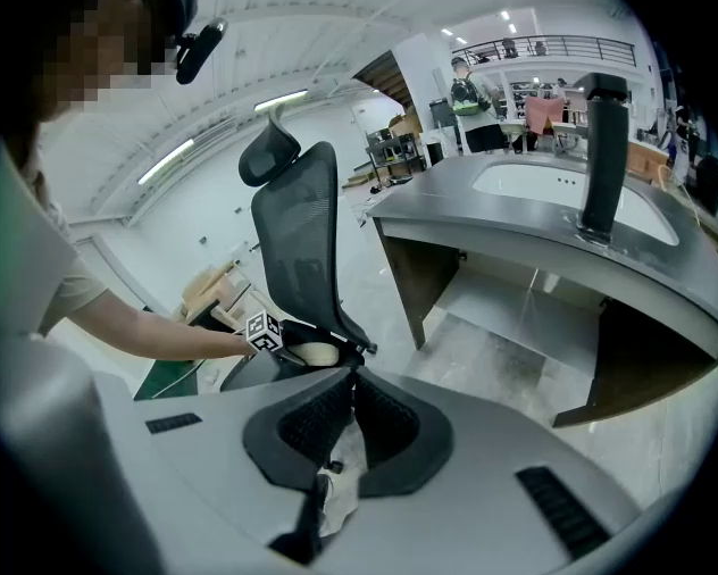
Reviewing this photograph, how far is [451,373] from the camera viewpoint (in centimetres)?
71.0

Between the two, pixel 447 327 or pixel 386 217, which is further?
pixel 447 327

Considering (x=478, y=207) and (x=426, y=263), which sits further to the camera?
(x=426, y=263)

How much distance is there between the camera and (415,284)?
0.567 m

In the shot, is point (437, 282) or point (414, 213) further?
point (437, 282)

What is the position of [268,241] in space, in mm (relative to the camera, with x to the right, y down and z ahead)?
(-341, -174, 593)

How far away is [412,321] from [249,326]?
56.7 centimetres

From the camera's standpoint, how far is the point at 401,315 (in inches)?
41.49

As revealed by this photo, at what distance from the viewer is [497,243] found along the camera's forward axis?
8.31 inches

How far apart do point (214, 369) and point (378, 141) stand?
17.629ft

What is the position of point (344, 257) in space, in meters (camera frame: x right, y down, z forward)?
(-0.146, -0.309, 1.740)

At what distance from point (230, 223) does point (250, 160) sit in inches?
171.73

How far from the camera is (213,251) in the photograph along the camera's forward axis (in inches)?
138.13

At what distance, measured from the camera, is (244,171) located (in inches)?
18.65

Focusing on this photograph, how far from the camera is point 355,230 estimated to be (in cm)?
168.9

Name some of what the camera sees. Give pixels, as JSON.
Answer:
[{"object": "curved grey desk", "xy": [541, 242]}, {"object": "black post", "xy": [603, 155]}]

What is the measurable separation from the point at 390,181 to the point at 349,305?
9.693ft

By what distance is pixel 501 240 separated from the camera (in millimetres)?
201
